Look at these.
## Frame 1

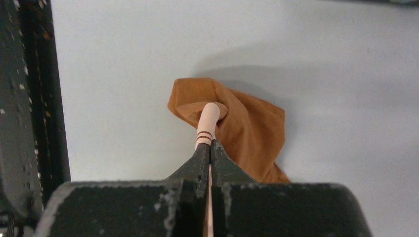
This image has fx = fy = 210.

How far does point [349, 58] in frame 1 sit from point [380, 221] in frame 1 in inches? About 12.5 inches.
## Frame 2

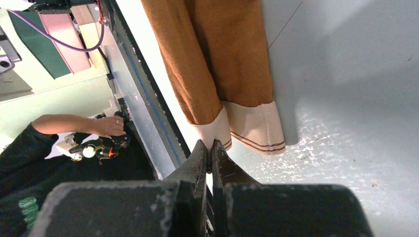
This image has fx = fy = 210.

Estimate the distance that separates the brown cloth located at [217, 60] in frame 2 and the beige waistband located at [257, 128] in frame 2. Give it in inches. 2.1 inches or so.
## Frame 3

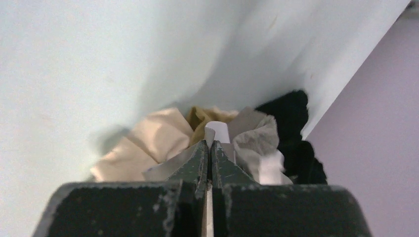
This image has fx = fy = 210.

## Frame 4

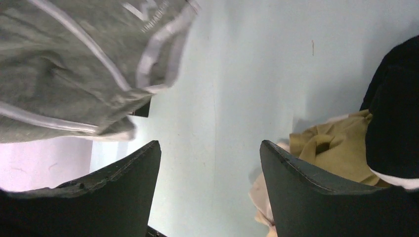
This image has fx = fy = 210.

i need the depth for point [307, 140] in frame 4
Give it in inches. Roughly 11.5 inches.
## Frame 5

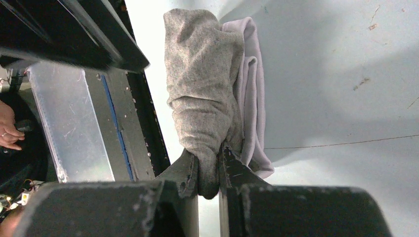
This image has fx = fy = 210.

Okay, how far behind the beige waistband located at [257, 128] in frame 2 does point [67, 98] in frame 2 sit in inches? Roughly 66.1 inches.
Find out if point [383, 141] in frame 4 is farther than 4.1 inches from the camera Yes.
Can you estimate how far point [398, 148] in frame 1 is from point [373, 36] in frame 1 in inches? That's roughly 8.2 inches.
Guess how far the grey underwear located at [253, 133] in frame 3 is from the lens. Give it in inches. Its depth is about 9.9 inches.
